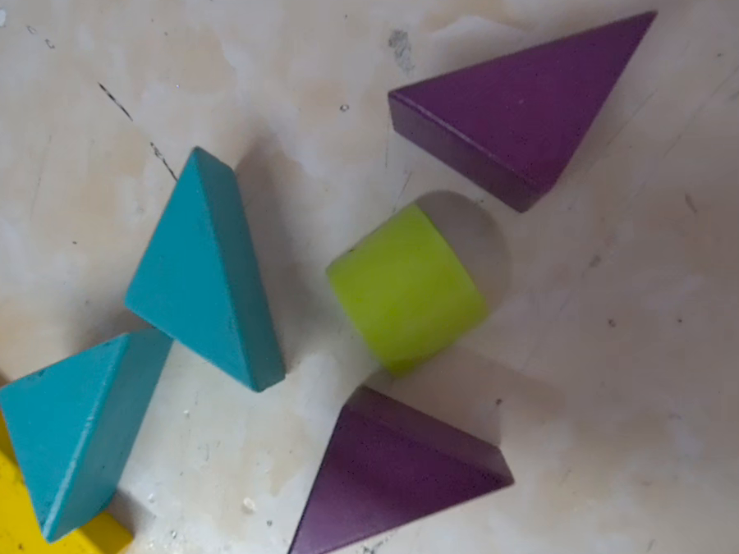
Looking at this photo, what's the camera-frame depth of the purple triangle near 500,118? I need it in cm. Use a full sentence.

Along the camera's viewing axis, the purple triangle near 500,118 is 12.1 centimetres out.

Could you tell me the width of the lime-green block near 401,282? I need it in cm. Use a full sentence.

Width-wise, the lime-green block near 401,282 comes in at 3.0 centimetres.

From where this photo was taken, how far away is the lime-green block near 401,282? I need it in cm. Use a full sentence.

The estimated depth of the lime-green block near 401,282 from the camera is 13.9 centimetres.

